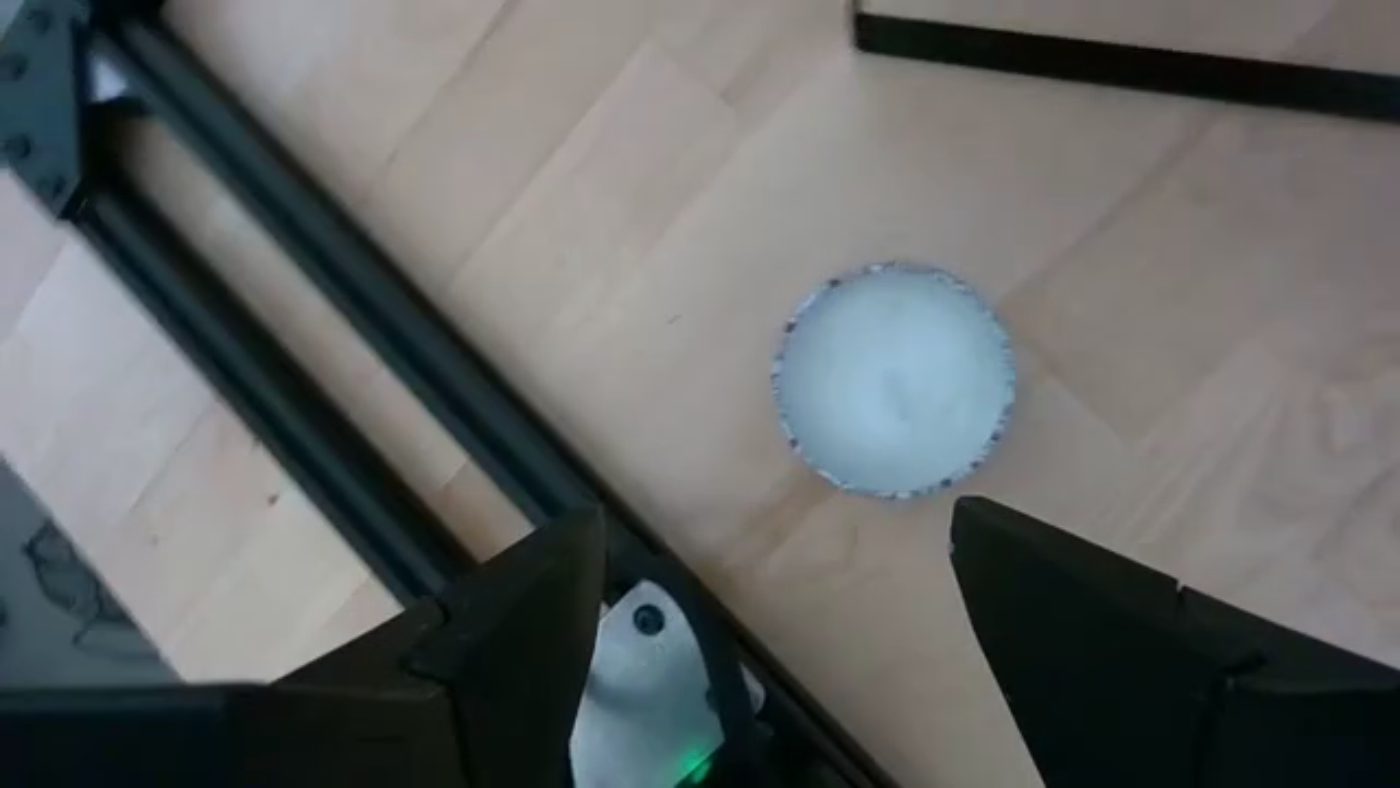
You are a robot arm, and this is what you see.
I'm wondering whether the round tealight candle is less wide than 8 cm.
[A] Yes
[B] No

A

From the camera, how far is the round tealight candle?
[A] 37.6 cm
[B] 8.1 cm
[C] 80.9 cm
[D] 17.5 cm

D

